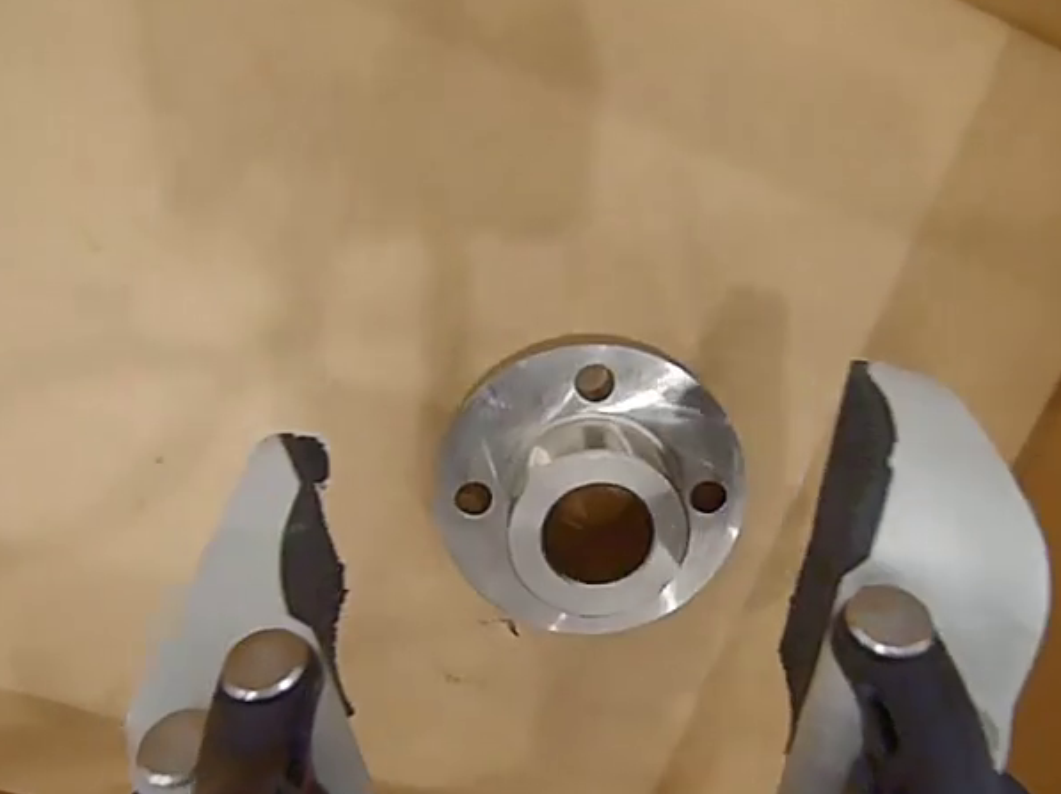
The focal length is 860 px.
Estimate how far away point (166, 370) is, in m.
0.144
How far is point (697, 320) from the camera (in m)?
0.150
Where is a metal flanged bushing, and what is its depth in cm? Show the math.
Location: (589, 473)
Edge pixels: (436, 487), (743, 487)
Size in the image = 743 - 436 = 307 px
Real size ≈ 5.3 cm
Depth = focal length · real size / size in the image = 860 · 5.3 / 307 = 14.8 cm
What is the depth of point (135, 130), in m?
0.130
